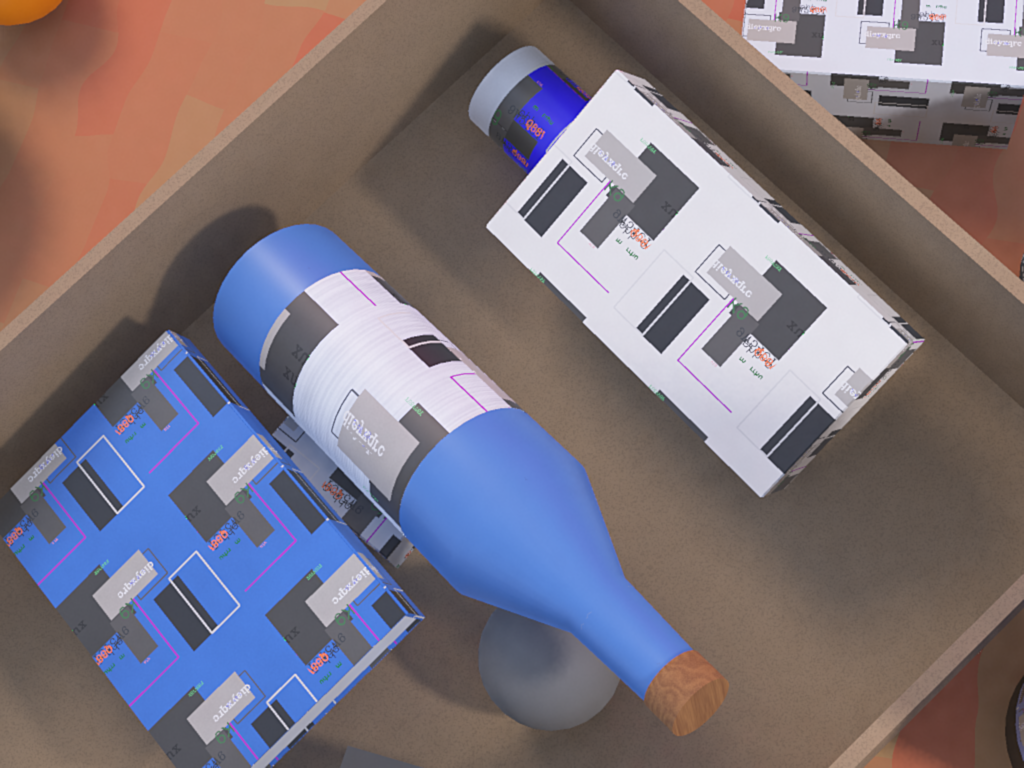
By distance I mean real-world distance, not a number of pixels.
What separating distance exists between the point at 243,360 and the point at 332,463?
7.0 cm

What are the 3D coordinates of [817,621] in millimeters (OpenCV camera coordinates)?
(144, 112, 877)

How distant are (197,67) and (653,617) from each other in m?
0.433

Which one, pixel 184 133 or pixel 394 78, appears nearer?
pixel 394 78

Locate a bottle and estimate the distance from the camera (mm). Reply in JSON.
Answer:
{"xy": [449, 458], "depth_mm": 779}

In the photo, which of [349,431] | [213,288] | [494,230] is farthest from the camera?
[213,288]

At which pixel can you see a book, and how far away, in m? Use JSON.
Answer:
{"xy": [202, 565], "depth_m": 0.847}

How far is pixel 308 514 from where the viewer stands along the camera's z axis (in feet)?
2.741

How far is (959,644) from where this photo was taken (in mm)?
751

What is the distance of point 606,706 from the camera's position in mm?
879

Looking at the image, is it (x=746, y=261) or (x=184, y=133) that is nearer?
(x=746, y=261)

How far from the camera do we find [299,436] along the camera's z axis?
2.970 ft

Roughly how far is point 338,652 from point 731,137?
32.9cm

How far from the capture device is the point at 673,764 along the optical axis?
2.845 ft

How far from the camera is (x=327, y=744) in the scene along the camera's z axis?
2.924 feet

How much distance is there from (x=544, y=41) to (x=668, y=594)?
0.301 metres

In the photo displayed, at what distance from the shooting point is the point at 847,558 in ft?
2.897

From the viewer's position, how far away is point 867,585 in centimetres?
87.8

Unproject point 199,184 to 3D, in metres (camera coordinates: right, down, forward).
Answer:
(-0.145, -0.093, 0.864)
